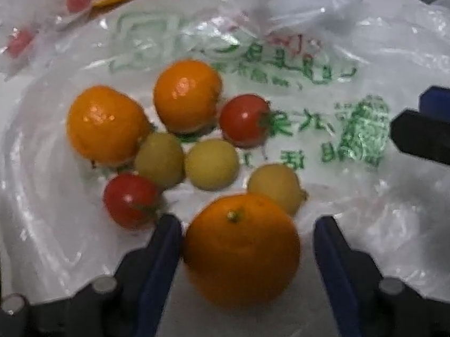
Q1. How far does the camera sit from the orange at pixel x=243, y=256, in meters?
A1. Approximately 0.10m.

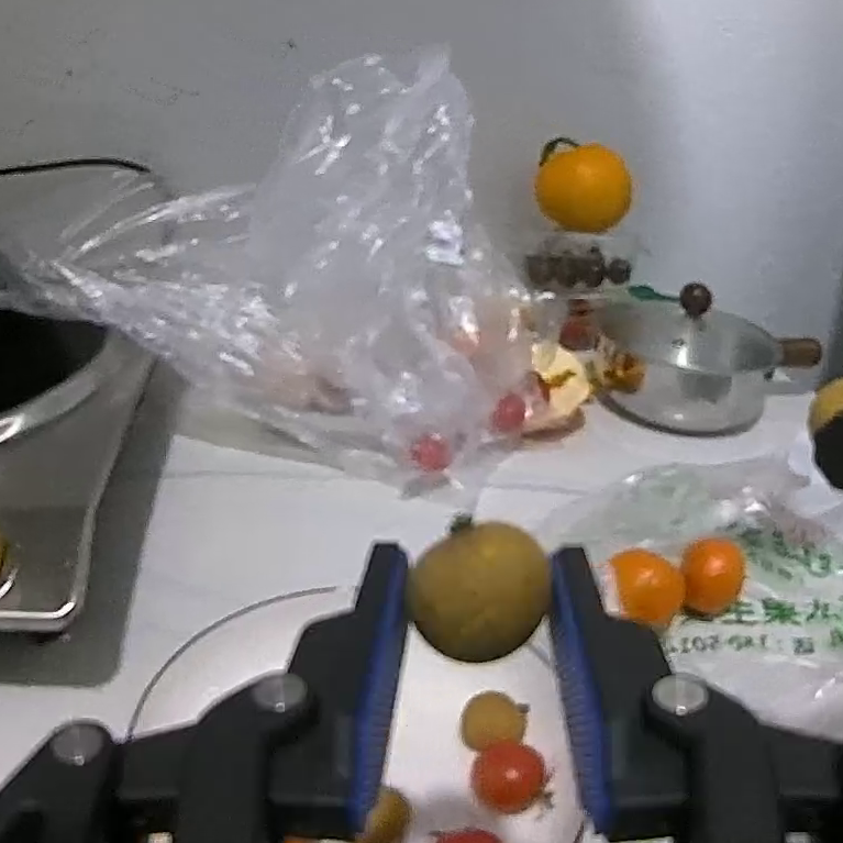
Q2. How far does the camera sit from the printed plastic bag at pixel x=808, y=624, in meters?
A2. Approximately 0.32m.

